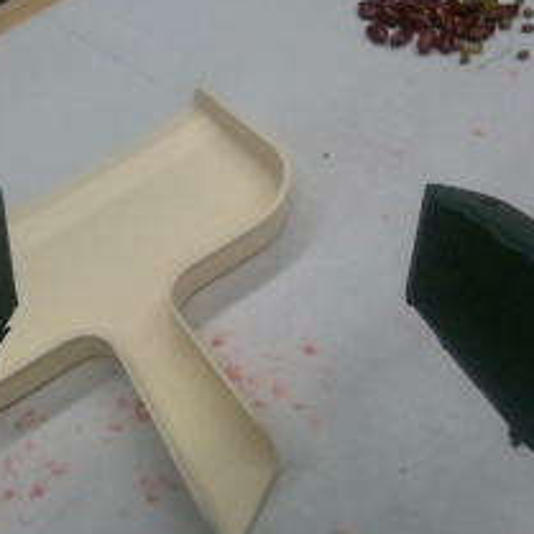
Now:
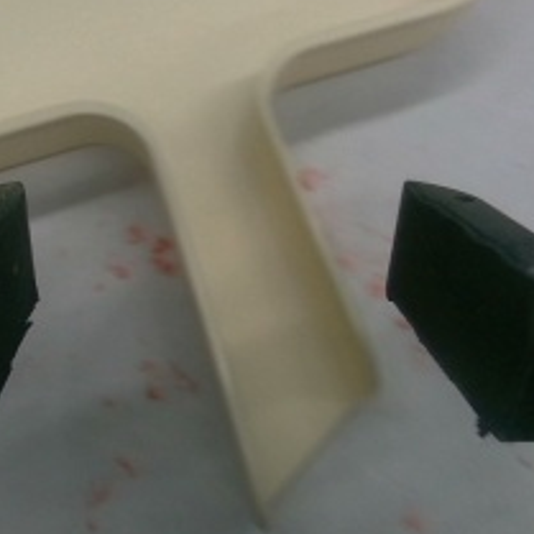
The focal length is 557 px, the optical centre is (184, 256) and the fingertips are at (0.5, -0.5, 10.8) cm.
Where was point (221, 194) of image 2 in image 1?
[167, 363]
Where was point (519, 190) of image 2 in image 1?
[350, 304]
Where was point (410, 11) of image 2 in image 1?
[249, 224]
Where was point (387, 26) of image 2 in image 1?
[237, 239]
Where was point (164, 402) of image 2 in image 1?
[159, 501]
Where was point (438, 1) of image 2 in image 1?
[263, 213]
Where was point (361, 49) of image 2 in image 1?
[230, 256]
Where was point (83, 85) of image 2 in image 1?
[74, 326]
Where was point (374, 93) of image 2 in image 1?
[248, 278]
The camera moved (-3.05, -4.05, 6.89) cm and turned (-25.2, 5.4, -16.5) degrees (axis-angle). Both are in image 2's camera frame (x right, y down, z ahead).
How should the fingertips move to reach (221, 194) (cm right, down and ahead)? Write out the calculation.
Match in image 1: (167, 363)
Lens distortion: small
Corrected for the turn = (167, 363) rotated by (25.2, -5.4, 16.5) degrees = (119, 99)
Disparity in x = 119 - 221 = -102 px
Pixels from centre = 119 - 184 = -65 px
Depth = (focal length * move right - pixels from centre * move ahead) / disparity = (557 * (-3.05) - (-65) * 6.89) / (-102) = (-1698.85 - (-447.85)) / (-102) = -1251 / (-102) = 12.3 cm
Right of the camera = (x - centre x) * depth / focal length = (221 - 184) * 12.3 / 557 = 0.8 cm
Down from the camera = (y - centre y) * depth / focal length = (194 - 256) * 12.3 / 557 = -1.4 cm
Offset = (right, down, depth) - fingertips = (0.8, -1.4, 12.3) - (0.5, -0.5, 10.8) = (0.3, -0.9, 1.5) cm
Between the fingers? no
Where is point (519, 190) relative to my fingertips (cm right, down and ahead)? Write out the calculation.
Match in image 1: (350, 304)
Lens distortion: small
Corrected for the turn = (350, 304) rotated by (25.2, -5.4, 16.5) degrees = (315, 96)
Disparity in x = 315 - 519 = -204 px
Pixels from centre = 315 - 184 = 131 px
Depth = (focal length * move right - pixels from centre * move ahead) / disparity = (557 * (-3.05) - 131 * 6.89) / (-204) = (-1698.85 - 902.59) / (-204) = -2601.44 / (-204) = 12.8 cm
Right of the camera = (x - centre x) * depth / focal length = (519 - 184) * 12.8 / 557 = 7.7 cm
Down from the camera = (y - centre y) * depth / focal length = (190 - 256) * 12.8 / 557 = -1.5 cm
Offset = (right, down, depth) - fingertips = (7.7, -1.5, 12.8) - (0.5, -0.5, 10.8) = (7.2, -1.0, 2.0) cm
Between the fingers? no
